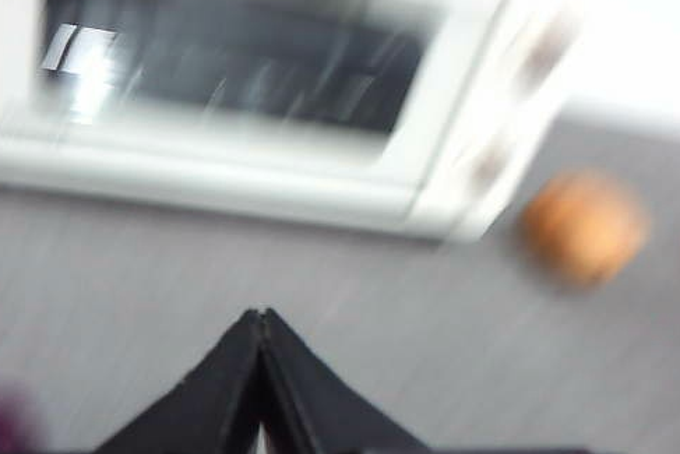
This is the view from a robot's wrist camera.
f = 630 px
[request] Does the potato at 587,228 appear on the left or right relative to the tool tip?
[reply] It's right for the potato at 587,228.
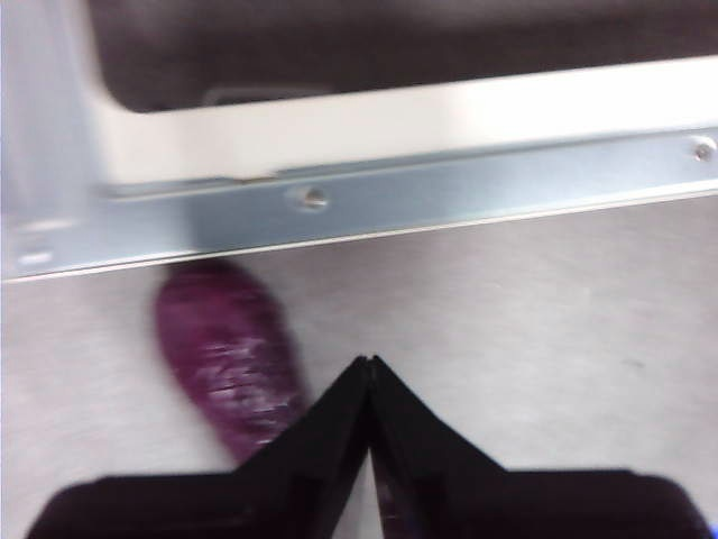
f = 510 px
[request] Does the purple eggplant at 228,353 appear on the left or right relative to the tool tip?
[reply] It's left for the purple eggplant at 228,353.
